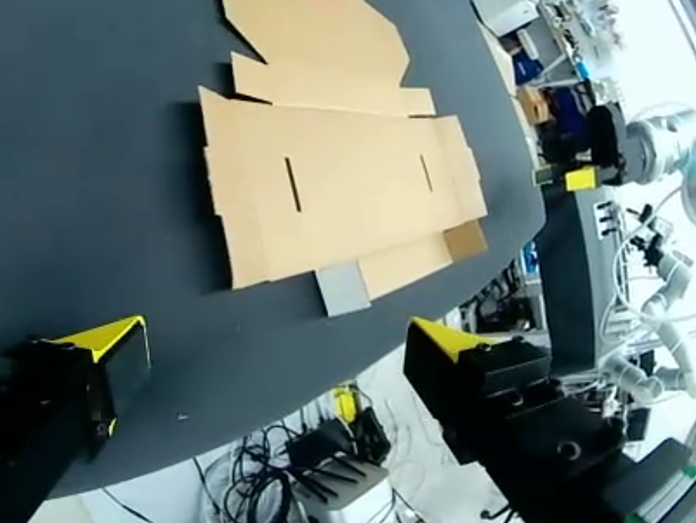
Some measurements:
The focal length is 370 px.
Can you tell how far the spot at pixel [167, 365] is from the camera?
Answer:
The camera is 19.9 centimeters from the spot at pixel [167, 365].
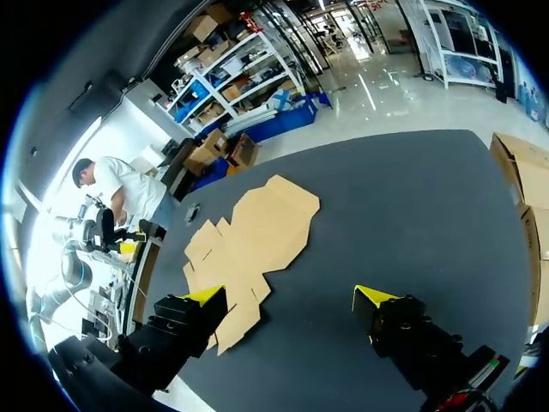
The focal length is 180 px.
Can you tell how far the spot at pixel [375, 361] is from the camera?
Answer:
The camera is 16.5 centimeters from the spot at pixel [375, 361].
